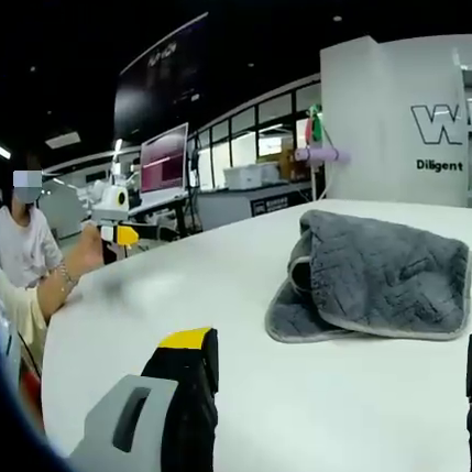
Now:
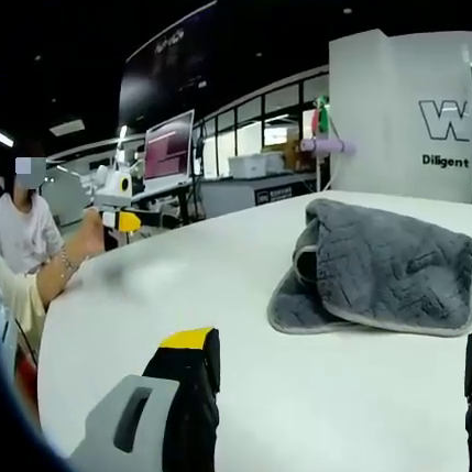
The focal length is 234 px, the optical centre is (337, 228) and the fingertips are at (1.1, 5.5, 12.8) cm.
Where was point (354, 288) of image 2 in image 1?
[348, 296]
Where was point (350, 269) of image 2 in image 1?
[343, 278]
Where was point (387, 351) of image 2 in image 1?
[383, 357]
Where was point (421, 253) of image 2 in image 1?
[414, 260]
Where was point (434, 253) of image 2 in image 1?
[426, 259]
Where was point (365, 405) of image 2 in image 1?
[361, 409]
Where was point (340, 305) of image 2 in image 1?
[335, 313]
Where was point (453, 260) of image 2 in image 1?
[446, 265]
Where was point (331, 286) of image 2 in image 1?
[326, 295]
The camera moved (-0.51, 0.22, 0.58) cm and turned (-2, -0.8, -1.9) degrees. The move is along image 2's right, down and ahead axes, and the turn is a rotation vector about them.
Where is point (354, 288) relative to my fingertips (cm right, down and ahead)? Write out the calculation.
Same point in image 1: (348, 296)
Lens distortion: small
Without the rotation = (348, 296) rotated by (2, 0.8, 1.9) degrees = (349, 288)
Shift in x = 349 - 354 = -5 px, too small to triangulate
Depth ≈ 22.2 cm
Right of the camera ≈ 1.7 cm
Down from the camera ≈ 5.9 cm
From the fingertips = (right, down, depth) - fingertips = (1.7, 5.9, 22.2) - (1.1, 5.5, 12.8) = (0.6, 0.4, 9.4) cm
Between the fingers? no
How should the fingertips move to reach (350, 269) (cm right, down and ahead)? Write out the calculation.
Same point in image 1: (343, 278)
Lens distortion: small
Without the rotation = (343, 278) rotated by (2, 0.8, 1.9) degrees = (345, 270)
Shift in x = 345 - 350 = -5 px, too small to triangulate
Depth ≈ 22.3 cm
Right of the camera = (x - centre x) * depth / focal length = (350 - 337) * 22.3 / 234 = 1.2 cm
Down from the camera = (y - centre y) * depth / focal length = (269 - 228) * 22.3 / 234 = 3.9 cm
From the fingertips = (right, down, depth) - fingertips = (1.2, 3.9, 22.3) - (1.1, 5.5, 12.8) = (0.1, -1.6, 9.5) cm
Between the fingers? no
